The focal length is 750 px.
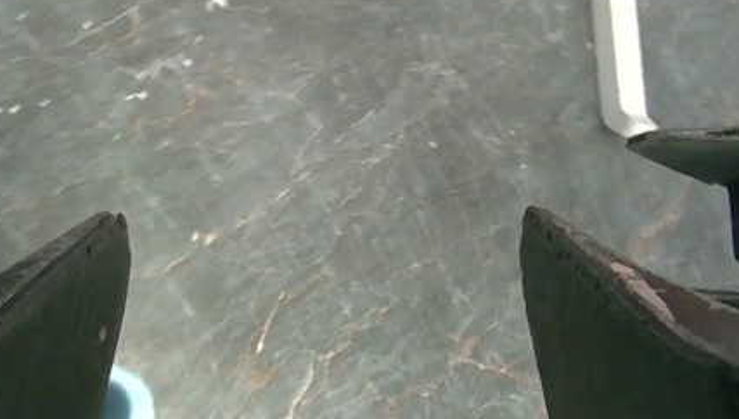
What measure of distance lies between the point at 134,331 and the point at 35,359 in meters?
0.261

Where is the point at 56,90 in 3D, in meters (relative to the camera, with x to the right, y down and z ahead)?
(-0.147, -0.055, 0.338)

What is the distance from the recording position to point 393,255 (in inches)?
17.38

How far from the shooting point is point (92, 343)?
122mm

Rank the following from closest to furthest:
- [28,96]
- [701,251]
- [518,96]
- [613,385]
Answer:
[613,385]
[28,96]
[518,96]
[701,251]

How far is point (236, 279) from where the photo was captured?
38.2cm

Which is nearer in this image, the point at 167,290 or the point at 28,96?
the point at 28,96

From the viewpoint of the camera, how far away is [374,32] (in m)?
0.455

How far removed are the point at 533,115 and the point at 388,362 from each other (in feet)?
0.691

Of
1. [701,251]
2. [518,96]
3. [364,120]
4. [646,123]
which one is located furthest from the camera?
[701,251]

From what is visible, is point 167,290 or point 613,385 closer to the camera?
point 613,385

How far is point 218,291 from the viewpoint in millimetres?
375

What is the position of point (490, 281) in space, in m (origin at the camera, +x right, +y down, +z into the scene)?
(0.075, 0.044, 0.485)

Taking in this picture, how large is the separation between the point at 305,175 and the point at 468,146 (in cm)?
12.6

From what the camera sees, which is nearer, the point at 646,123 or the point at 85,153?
the point at 85,153

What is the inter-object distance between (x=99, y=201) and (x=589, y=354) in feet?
0.935

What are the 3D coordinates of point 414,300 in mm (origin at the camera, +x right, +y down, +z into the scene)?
(25, 52, 446)

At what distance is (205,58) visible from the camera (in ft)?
1.263

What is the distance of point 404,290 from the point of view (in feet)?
1.452

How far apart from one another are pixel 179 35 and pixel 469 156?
0.205m

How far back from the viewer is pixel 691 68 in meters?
0.662

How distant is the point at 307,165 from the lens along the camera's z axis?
16.32 inches

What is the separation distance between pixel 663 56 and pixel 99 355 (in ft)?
2.004
